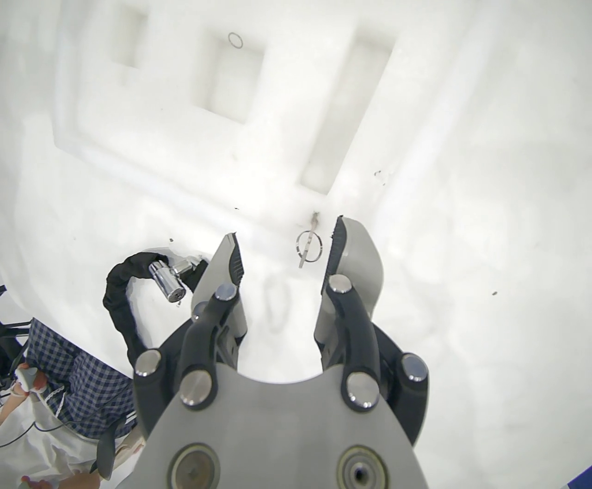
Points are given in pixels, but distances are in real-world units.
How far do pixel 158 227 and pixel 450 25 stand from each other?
293 millimetres

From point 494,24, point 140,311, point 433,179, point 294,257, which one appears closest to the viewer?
point 494,24

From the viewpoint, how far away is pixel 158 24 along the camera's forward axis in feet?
0.499

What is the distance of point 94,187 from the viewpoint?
25.4cm

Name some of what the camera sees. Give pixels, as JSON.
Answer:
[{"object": "key", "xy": [309, 241]}]

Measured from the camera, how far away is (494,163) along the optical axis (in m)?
0.146

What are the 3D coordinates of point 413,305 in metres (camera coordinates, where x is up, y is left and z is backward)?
(-0.064, -0.113, -0.195)

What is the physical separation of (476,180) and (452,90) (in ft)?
0.228

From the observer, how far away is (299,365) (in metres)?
0.253

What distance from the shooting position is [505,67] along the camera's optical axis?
0.377 feet

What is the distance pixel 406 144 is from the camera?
13.3 cm

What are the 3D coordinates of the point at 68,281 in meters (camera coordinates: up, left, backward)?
(-0.073, 0.348, -0.329)

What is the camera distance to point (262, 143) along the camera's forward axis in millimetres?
157

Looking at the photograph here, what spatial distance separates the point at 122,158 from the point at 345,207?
19.5 cm

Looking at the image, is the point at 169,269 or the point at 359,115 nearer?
the point at 359,115

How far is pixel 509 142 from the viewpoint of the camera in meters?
0.138

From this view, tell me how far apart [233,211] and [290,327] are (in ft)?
0.465

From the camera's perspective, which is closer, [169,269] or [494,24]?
[494,24]
